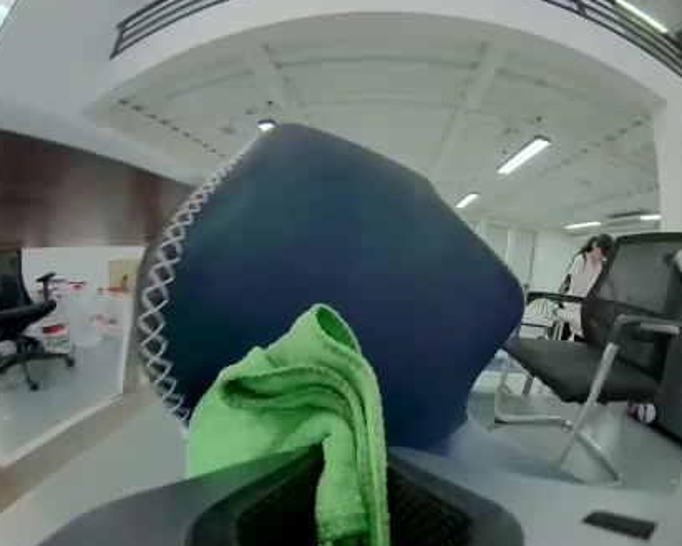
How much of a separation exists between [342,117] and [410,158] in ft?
5.030

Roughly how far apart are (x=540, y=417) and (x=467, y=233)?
48.83 inches

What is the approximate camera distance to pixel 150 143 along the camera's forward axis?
2.930 metres

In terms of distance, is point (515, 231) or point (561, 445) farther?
point (515, 231)

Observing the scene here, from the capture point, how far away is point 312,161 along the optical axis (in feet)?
0.779

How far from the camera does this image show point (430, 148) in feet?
12.096

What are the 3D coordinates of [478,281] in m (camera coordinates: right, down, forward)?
(0.196, 0.006, 0.334)

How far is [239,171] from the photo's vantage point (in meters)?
0.204

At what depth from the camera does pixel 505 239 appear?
5.181m

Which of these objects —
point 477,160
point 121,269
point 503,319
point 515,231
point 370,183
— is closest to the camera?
point 370,183

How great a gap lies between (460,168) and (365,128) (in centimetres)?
187.9

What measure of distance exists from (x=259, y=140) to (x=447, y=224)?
0.851 ft

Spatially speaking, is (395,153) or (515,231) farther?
(515,231)

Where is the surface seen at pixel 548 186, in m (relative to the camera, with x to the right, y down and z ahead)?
(3.703, -1.738, 3.828)

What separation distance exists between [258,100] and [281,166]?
331.8 centimetres

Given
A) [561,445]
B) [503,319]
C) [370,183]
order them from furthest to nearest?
[561,445] > [503,319] > [370,183]

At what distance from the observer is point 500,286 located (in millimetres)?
344

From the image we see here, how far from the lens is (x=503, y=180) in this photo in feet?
13.525

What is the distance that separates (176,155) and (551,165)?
18.759 ft

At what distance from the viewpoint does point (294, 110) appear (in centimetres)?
282.4

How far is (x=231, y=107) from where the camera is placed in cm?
281.0

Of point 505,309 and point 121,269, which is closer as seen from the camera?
point 505,309

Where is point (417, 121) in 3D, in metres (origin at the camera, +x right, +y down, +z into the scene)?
(0.953, -1.964, 3.033)
